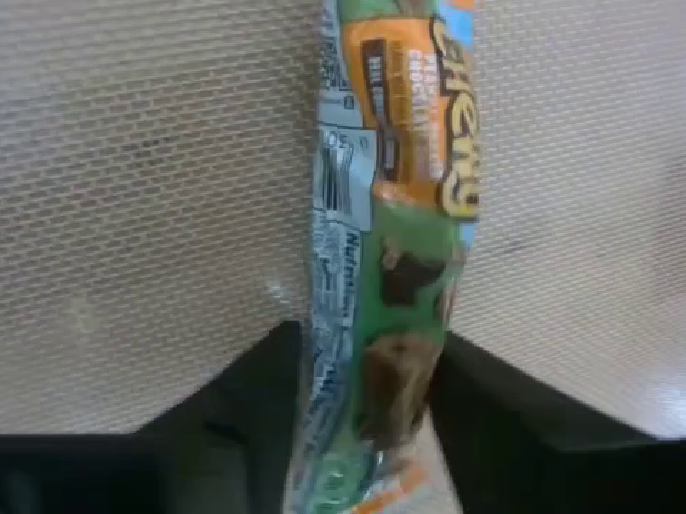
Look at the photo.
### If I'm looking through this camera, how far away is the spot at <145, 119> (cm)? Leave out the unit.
8.5

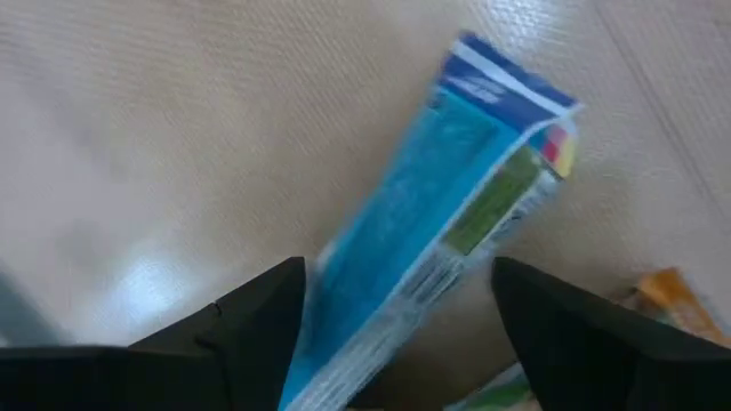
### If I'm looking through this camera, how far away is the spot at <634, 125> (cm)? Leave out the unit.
9.6

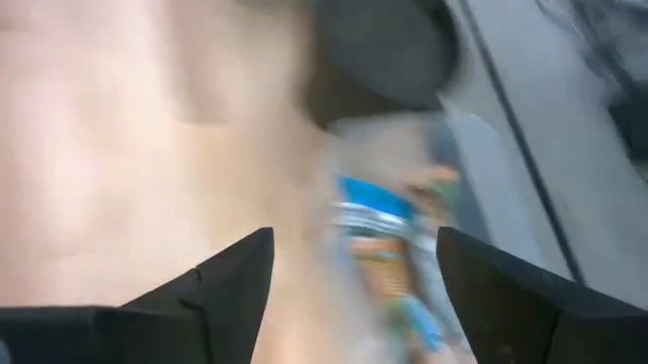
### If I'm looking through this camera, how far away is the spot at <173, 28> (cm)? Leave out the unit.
26.7

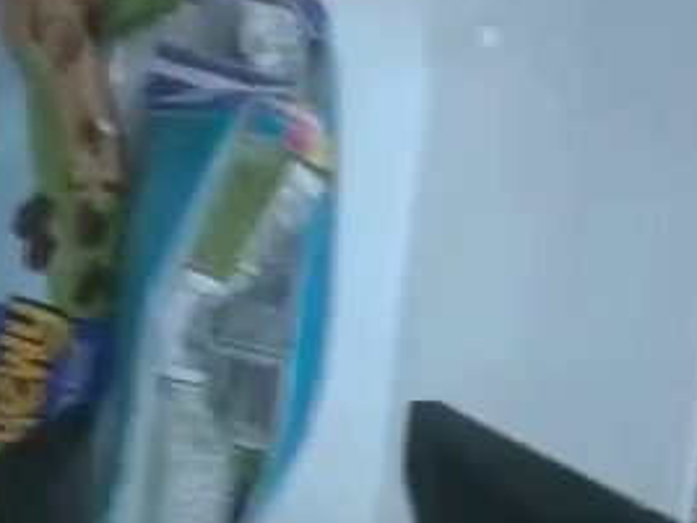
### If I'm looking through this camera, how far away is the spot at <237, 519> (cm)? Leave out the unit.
16.1

